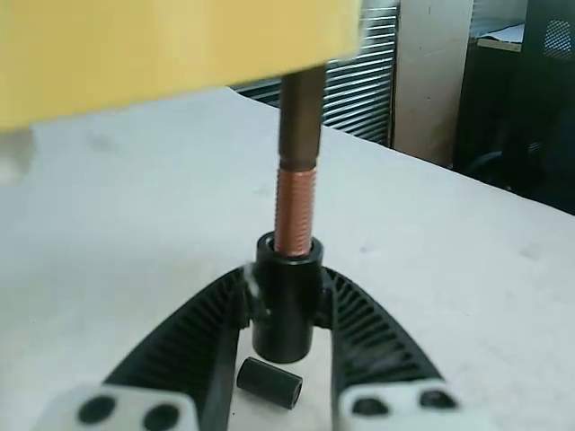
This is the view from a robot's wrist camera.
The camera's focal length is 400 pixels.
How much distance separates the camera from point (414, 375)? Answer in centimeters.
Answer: roughly 8.4 centimeters
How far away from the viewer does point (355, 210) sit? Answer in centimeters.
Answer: roughly 41.9 centimeters
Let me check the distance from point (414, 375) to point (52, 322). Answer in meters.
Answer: roughly 0.270 meters
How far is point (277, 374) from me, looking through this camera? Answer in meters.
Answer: roughly 0.230 meters
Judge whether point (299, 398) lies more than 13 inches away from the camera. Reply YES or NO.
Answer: NO
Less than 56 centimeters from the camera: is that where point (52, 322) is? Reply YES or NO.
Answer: YES
